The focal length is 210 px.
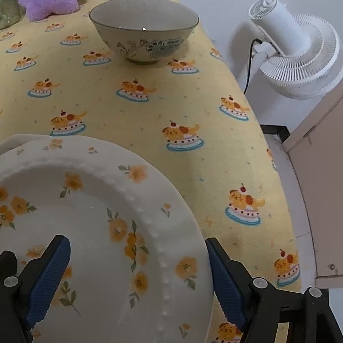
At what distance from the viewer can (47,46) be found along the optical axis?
24.8 centimetres

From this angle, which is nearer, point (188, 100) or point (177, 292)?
point (177, 292)

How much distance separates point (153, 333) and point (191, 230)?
0.06 m

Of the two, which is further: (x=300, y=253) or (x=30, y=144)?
(x=300, y=253)

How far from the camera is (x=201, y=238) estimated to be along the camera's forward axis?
0.350 feet

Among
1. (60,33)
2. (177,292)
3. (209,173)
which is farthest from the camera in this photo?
(60,33)

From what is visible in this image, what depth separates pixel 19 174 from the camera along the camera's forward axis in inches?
4.62

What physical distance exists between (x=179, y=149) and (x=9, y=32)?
17.50 inches

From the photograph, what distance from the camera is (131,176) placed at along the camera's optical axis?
0.12 m

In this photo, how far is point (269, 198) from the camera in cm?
19.1

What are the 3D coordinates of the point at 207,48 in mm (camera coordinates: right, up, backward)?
(63, 192, -287)

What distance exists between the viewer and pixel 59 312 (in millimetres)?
108

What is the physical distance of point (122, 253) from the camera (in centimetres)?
12.1

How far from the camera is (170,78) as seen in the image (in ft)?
0.78

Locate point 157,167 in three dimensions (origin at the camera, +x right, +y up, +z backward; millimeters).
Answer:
(-12, 4, -184)

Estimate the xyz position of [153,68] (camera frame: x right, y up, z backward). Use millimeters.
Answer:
(-18, 130, -243)

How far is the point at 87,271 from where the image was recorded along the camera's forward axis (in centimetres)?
12.1

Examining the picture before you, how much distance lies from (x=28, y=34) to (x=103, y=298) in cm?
44.0

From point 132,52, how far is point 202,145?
12.6cm

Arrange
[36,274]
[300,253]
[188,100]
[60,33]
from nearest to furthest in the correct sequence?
[36,274] → [188,100] → [60,33] → [300,253]

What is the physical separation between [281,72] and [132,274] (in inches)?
21.94

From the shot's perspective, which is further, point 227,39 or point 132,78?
point 227,39

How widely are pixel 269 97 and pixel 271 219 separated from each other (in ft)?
2.98
